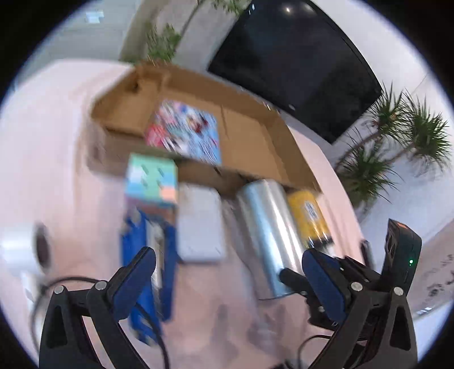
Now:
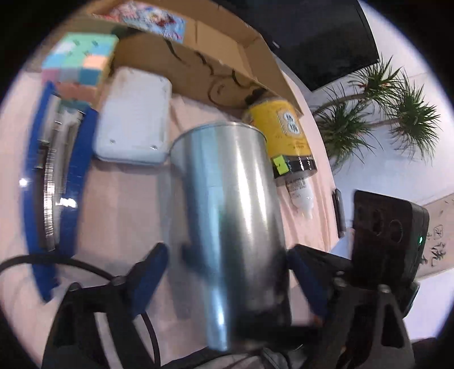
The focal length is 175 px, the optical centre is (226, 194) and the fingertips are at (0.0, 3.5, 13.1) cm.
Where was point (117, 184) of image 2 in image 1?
[195, 276]
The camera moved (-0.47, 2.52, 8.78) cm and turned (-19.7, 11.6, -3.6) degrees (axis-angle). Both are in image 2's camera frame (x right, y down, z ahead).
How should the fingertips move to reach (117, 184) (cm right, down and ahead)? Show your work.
Same point in image 1: (195, 276)
Lens distortion: too large to triangulate
Estimated depth ≈ 14.3 cm
Right of the camera ≈ -10.5 cm
Down from the camera ≈ -1.0 cm
From the fingertips = (right, down, depth) - fingertips = (-10.5, -1.0, 14.3) - (0.0, 3.5, 13.1) = (-10.5, -4.5, 1.2) cm
If I closed now, would that point be between the fingertips? no
